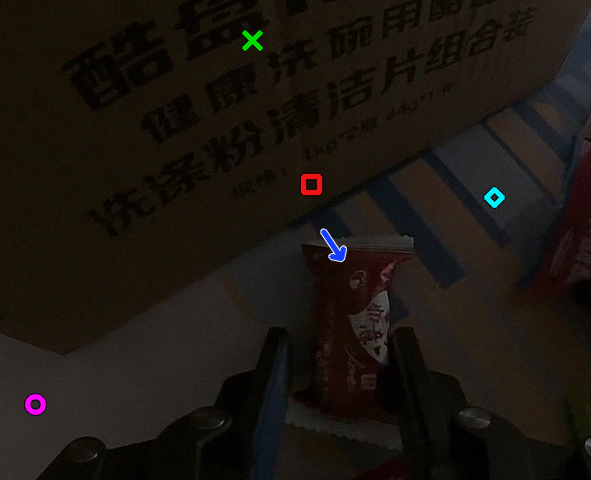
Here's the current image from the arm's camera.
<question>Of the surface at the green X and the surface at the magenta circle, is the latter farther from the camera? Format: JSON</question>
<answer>{"estimate": true}</answer>
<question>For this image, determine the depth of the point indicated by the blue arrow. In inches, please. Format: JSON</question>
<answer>{"estimate_in": 4.6}</answer>
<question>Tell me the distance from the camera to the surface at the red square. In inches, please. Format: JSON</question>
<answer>{"estimate_in": 4.9}</answer>
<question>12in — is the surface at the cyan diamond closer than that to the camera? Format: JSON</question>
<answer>{"estimate": true}</answer>
